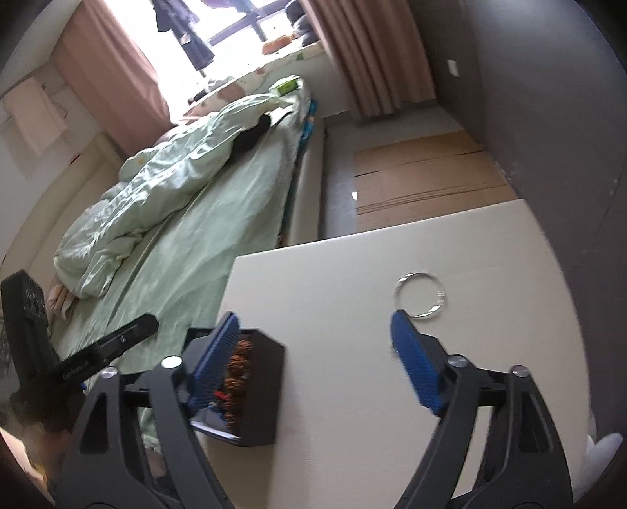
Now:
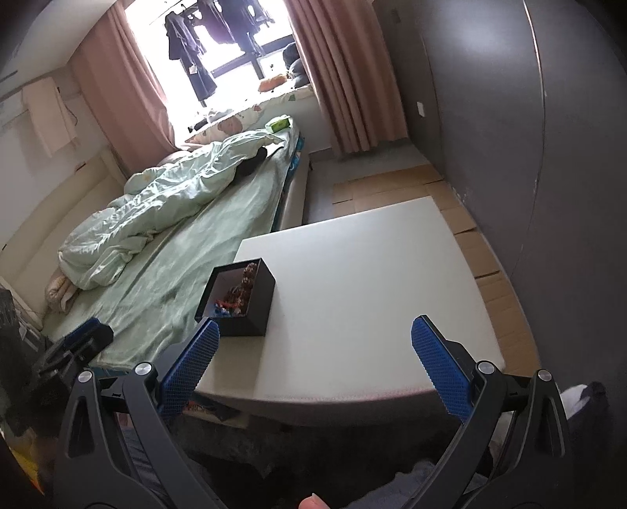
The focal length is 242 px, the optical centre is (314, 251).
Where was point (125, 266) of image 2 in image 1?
[115, 275]
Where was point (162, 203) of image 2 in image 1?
[146, 195]
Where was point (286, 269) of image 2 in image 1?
[303, 326]
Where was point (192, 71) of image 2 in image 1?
[184, 41]
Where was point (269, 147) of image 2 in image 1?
[273, 113]
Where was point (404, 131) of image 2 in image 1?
[431, 91]
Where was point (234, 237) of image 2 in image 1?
[226, 249]
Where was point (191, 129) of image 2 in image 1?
[190, 101]
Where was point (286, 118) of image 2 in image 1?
[295, 79]
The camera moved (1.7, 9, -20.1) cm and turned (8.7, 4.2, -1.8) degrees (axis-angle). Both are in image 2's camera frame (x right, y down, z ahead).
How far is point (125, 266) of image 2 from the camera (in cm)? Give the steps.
Match in image 1: (115, 275)
Lens distortion: too large to triangulate
Depth by eye ≈ 77.8 cm
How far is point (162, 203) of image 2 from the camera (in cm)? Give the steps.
Match in image 1: (146, 195)
Lens distortion: too large to triangulate
Depth by eye ≈ 83.9 cm
